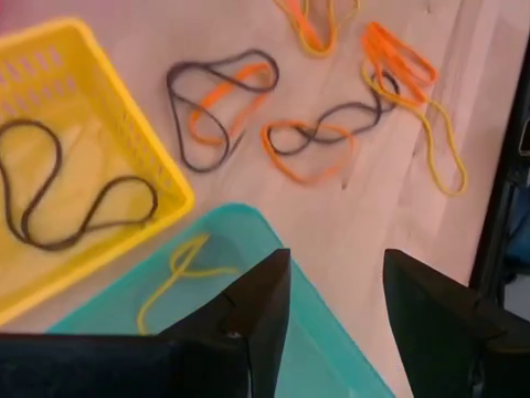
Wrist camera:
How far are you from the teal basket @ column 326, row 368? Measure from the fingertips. 0.179 metres.
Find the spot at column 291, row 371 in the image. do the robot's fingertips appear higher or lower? Higher.
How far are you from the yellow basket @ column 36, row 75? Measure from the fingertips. 0.187 metres.
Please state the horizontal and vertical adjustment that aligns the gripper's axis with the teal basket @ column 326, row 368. Right by 0.013 metres and down by 0.144 metres.
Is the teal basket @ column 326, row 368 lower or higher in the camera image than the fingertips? Lower.
